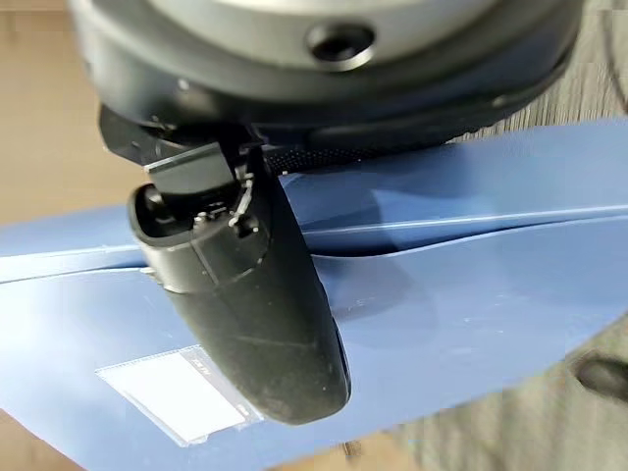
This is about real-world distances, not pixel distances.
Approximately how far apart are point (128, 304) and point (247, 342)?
0.208 feet

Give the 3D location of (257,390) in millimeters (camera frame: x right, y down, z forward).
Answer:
(-15, 38, 79)

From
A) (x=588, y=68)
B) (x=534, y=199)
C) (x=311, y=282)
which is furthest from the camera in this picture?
(x=588, y=68)

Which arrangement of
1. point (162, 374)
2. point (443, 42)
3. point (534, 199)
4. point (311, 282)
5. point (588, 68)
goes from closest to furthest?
point (443, 42) < point (311, 282) < point (534, 199) < point (162, 374) < point (588, 68)

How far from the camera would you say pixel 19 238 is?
0.09 meters

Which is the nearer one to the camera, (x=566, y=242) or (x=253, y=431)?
(x=566, y=242)

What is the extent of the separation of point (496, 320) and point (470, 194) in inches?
2.71

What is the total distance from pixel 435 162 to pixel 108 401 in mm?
188

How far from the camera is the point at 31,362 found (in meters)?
0.12

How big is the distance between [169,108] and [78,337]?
0.364 feet

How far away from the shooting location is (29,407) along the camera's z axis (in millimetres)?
143

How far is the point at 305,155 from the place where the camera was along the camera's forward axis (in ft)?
0.31

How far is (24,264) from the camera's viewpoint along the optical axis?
0.09 meters

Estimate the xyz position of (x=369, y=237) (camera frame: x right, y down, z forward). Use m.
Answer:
(0.018, -0.002, 0.096)

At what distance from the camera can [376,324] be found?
0.12 meters

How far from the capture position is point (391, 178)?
107mm

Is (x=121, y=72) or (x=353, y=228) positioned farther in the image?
(x=353, y=228)

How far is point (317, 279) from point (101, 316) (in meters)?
0.09

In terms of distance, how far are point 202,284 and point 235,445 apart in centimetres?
20.5

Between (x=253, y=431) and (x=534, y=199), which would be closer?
(x=534, y=199)

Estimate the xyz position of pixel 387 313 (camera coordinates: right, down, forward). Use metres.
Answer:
(0.030, 0.028, 0.120)

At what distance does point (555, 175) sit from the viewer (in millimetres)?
96

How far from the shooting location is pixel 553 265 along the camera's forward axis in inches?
4.24
